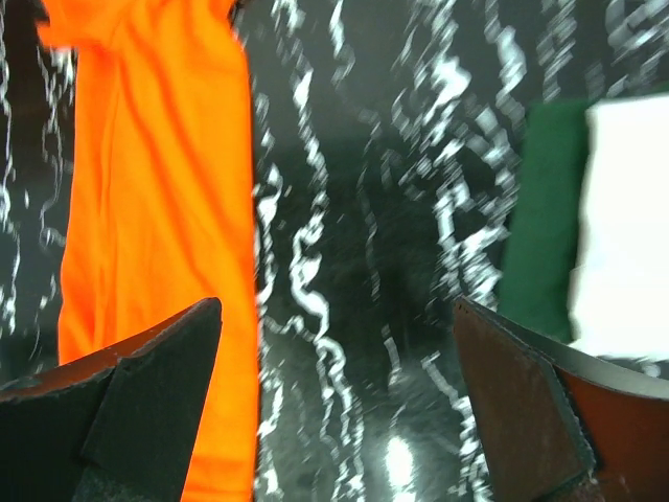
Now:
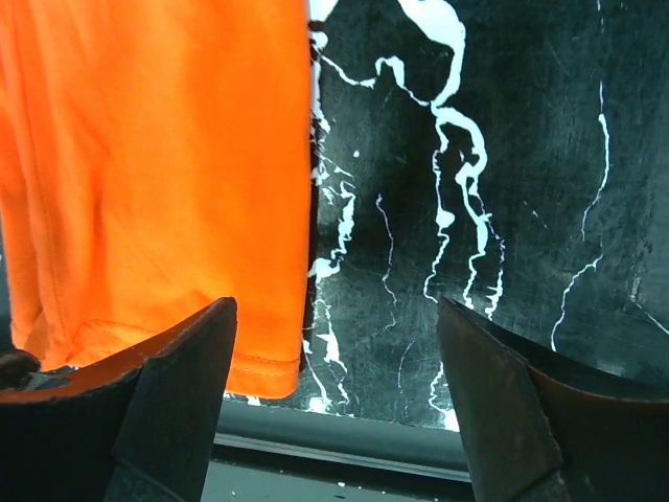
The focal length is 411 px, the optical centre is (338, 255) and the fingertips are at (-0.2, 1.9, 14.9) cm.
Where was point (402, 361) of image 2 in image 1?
[315, 483]
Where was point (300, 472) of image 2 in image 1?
out of view
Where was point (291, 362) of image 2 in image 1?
[246, 493]
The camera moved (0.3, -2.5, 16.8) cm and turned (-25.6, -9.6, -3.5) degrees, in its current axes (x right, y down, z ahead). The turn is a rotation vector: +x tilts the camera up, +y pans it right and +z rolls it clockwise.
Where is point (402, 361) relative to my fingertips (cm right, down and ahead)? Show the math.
Same point in image 1: (315, 483)
Lens distortion: small
Without the rotation = (315, 483) rotated by (25.6, 9.6, 3.5) degrees = (377, 280)
Parallax in y = 280 - 361 = -81 px
Pixels from centre = 280 - 255 = 25 px
Depth = (focal length * move down - pixels from centre * move ahead) / parallax = (411 * (-2.5) - 25 * 16.8) / (-81) = (-1027.5 - 420) / (-81) = -1447.5 / (-81) = 17.9 cm
Right of the camera = (x - centre x) * depth / focal length = (402 - 338) * 17.9 / 411 = 2.8 cm
Down from the camera = (y - centre y) * depth / focal length = (361 - 255) * 17.9 / 411 = 4.6 cm
Offset = (right, down, depth) - fingertips = (2.8, 4.6, 17.9) - (-0.2, 1.9, 14.9) = (3.0, 2.7, 3.0) cm
If I closed now, would that point be between the fingertips? no
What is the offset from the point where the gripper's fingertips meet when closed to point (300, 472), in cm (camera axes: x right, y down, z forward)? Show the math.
Same point in image 1: out of view, so can't triangulate
Estimated depth ~ 22.7 cm
Right of the camera = (x - centre x) * depth / focal length = (300 - 338) * 22.7 / 411 = -2.1 cm
Down from the camera = (y - centre y) * depth / focal length = (472 - 255) * 22.7 / 411 = 12.0 cm
Offset = (right, down, depth) - fingertips = (-2.1, 12.0, 22.7) - (-0.2, 1.9, 14.9) = (-1.9, 10.1, 7.8) cm
If I closed now, would that point be between the fingertips? no
